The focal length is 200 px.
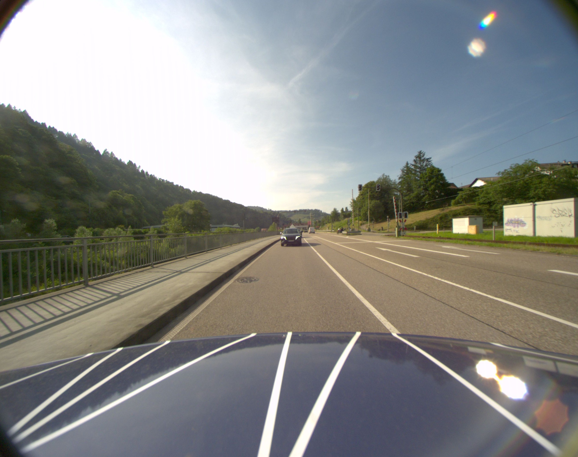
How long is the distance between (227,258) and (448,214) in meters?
61.1

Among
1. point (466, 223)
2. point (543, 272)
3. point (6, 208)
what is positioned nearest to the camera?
point (543, 272)

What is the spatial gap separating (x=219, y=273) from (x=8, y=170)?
82.3 meters

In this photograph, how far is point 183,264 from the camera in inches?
350

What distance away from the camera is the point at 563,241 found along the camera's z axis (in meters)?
14.5

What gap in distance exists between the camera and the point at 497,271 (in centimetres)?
686

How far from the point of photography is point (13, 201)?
52.6 meters

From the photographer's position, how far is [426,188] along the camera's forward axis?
67.4 m

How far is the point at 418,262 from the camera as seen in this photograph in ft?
29.1

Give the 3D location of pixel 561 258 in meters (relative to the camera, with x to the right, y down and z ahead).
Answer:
(11.06, 1.14, 8.28)

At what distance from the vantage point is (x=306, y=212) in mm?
58946

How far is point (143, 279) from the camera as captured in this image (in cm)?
640

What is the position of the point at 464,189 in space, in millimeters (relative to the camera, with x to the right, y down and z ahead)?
(47806, -11335, 55653)

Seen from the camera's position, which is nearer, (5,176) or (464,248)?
(464,248)

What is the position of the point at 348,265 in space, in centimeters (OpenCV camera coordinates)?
(260, 153, 901)

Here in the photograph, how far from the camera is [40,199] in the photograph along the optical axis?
6948cm

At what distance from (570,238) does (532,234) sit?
2.50 m

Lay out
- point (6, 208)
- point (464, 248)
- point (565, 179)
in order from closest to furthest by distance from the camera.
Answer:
1. point (464, 248)
2. point (565, 179)
3. point (6, 208)

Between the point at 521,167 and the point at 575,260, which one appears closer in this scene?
the point at 575,260

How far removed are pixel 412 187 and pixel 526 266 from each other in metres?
76.2

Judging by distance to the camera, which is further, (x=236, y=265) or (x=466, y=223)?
(x=466, y=223)

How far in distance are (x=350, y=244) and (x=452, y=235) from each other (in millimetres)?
16490

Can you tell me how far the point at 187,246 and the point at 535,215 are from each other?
2738 cm
